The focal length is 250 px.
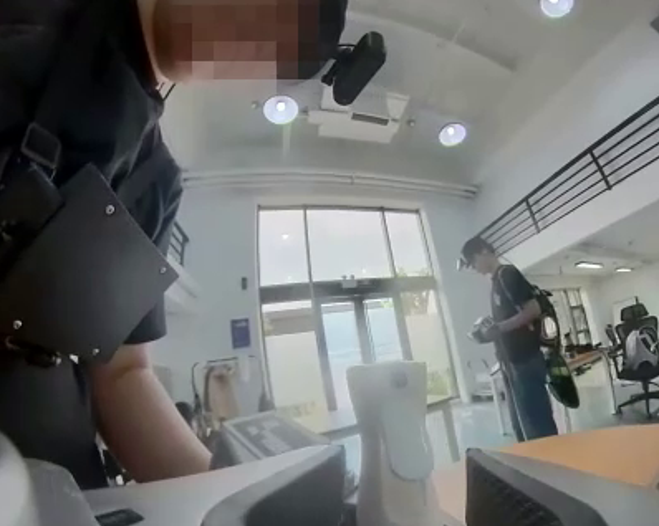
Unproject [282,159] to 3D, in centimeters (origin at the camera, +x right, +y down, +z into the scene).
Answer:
(-124.0, -260.2, 654.1)

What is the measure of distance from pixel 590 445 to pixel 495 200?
24.226 ft

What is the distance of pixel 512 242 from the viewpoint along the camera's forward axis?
218.00 inches

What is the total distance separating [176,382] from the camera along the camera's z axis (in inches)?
178.02

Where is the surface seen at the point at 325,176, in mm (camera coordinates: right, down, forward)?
(-153, -2193, 6526)

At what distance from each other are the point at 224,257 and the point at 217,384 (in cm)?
272.3

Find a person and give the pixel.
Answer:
(515, 339)

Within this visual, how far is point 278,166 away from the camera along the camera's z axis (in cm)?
649.9

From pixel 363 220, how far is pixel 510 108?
5102 millimetres

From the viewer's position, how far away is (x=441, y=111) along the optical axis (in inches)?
235.02

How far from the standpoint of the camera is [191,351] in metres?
4.830

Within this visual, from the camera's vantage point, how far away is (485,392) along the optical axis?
4.573 meters

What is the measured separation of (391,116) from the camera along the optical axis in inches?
205.52

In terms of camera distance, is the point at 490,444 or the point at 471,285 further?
the point at 471,285

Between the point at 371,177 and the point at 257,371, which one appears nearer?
the point at 257,371

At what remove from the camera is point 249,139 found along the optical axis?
654.1 cm

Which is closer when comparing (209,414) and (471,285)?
(209,414)

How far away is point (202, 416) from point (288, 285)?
3.251 meters
